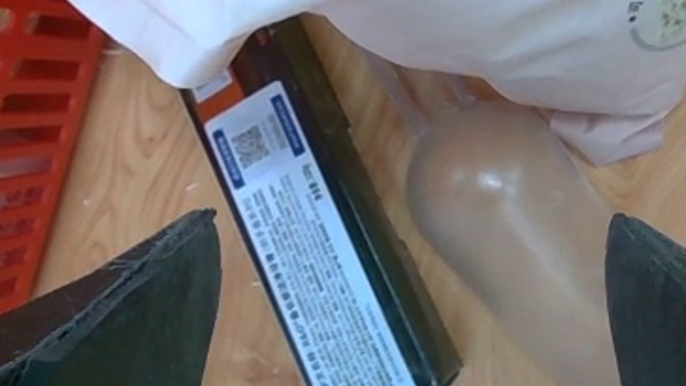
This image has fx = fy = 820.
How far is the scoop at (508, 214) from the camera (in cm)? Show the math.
True span ≈ 5.7 cm
Opposite edges: (450, 266), (572, 159)
Span in pixels = sqrt((572 - 450)^2 + (266 - 159)^2) = 162 px
Depth = focal length * true span / span in pixels = 820 * 5.7 / 162 = 28.9 cm
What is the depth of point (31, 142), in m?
0.34
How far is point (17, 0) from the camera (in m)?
0.31
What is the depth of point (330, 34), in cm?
33.7
